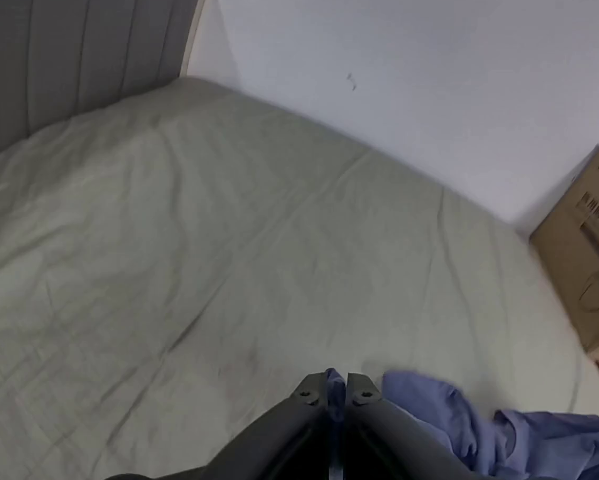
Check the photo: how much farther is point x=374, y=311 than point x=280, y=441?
13.9 inches

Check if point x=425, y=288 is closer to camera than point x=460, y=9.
Yes

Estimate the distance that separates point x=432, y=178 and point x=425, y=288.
24.6 inches

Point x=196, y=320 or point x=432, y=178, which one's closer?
Point x=196, y=320

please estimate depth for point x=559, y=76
25.0 inches

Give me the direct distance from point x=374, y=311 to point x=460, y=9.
35.8 inches

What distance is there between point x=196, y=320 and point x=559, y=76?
47.2 inches

